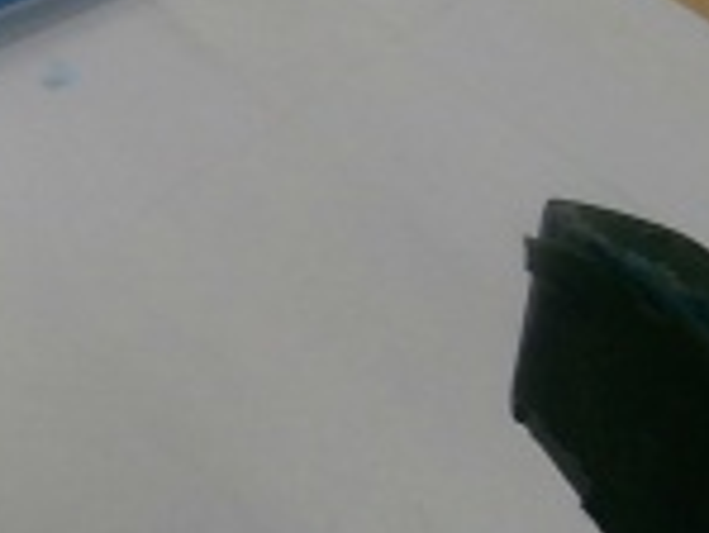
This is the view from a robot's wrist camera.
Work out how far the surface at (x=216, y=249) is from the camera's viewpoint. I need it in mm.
248 mm

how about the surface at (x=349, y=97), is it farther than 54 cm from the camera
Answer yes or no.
no

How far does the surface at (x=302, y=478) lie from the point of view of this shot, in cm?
21.6 cm

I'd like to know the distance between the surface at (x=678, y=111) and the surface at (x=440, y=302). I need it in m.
0.162 m

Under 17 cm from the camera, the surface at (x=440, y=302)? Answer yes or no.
no

